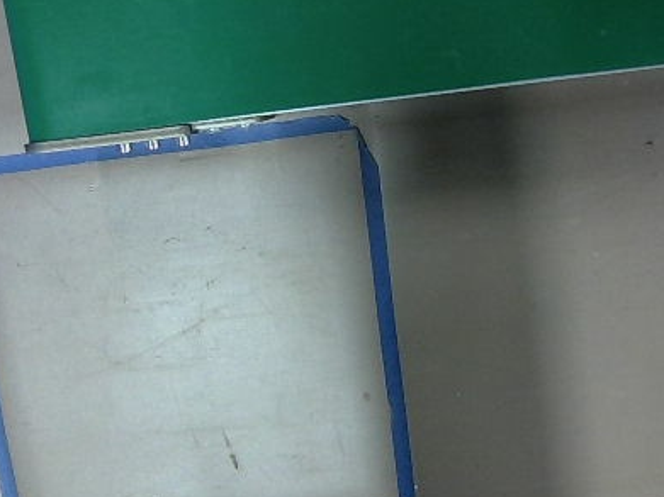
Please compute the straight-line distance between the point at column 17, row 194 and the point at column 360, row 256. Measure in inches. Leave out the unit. 7.8
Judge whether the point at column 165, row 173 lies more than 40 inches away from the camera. No
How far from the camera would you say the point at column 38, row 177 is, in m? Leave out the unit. 0.451
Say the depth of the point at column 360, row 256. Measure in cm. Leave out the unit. 45.9
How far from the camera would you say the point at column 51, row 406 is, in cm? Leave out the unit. 47.5
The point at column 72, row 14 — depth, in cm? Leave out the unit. 36.8
